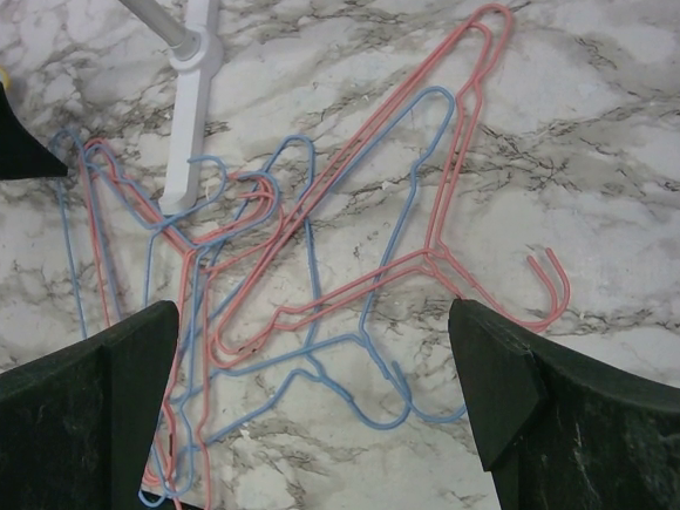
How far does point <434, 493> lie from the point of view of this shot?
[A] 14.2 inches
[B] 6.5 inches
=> [A] 14.2 inches
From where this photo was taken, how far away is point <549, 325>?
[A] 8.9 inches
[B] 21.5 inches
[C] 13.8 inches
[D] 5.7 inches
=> [C] 13.8 inches
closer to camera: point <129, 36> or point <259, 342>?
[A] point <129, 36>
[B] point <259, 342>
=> [B] point <259, 342>
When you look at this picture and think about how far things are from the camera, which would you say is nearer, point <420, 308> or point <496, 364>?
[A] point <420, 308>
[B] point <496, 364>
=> [B] point <496, 364>
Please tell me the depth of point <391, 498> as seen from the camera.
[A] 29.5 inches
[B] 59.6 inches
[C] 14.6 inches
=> [C] 14.6 inches
